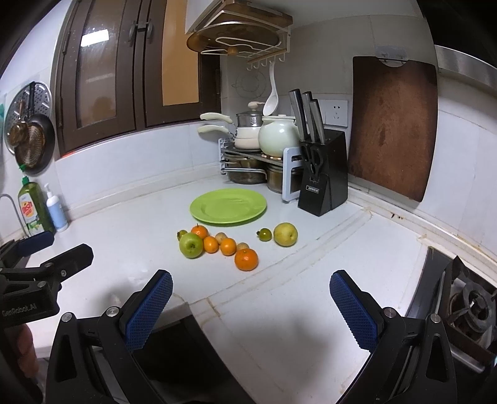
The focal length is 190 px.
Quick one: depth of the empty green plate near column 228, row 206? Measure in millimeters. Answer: Around 567 mm.
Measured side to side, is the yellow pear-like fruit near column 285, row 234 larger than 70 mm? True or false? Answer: False.
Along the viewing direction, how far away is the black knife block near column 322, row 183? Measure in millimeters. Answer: 476 mm from the camera.
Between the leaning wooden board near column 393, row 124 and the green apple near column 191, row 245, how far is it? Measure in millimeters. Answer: It's about 588 mm.
